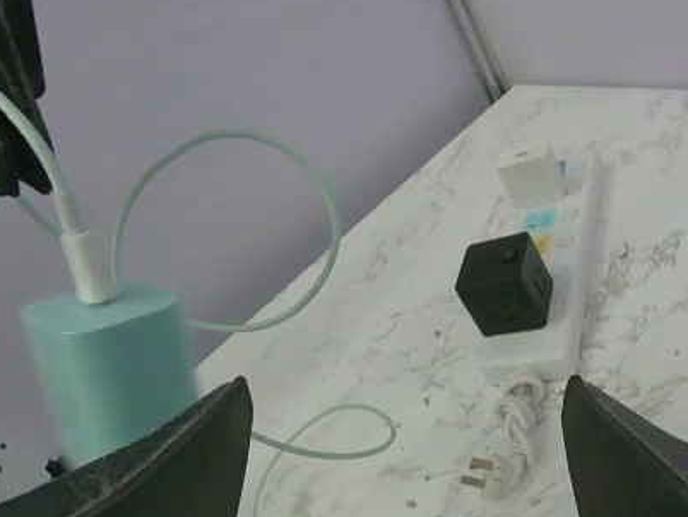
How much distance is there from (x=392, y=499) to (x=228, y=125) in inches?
20.87

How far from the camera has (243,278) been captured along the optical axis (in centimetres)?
92.7

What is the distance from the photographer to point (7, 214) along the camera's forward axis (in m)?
0.779

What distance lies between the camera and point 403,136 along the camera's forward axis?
39.17 inches

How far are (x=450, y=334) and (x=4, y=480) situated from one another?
387 mm

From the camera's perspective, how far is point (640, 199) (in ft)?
2.119

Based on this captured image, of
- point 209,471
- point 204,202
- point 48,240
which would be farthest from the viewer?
point 204,202

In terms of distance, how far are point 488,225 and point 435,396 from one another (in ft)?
0.801

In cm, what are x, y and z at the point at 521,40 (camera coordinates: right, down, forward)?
(24.9, -30.6, 93.9)

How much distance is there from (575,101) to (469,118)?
205 millimetres

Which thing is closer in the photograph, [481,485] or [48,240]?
[481,485]

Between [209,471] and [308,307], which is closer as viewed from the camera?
[209,471]

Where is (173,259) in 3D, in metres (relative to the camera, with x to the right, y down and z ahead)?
(-0.214, 0.002, 0.877)

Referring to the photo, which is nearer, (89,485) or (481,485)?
(89,485)

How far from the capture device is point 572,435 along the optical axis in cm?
13.4

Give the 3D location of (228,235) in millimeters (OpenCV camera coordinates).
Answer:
(-150, -29, 904)

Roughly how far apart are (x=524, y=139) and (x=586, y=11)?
6.62 inches

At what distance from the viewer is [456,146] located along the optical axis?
0.951 metres

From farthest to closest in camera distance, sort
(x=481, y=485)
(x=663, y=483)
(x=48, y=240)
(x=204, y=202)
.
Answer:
(x=204, y=202) > (x=48, y=240) > (x=481, y=485) > (x=663, y=483)

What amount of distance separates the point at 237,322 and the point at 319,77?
34.7 centimetres

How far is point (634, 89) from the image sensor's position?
0.816 metres

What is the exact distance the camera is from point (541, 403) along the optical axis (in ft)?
1.709

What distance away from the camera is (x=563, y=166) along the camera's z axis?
710mm
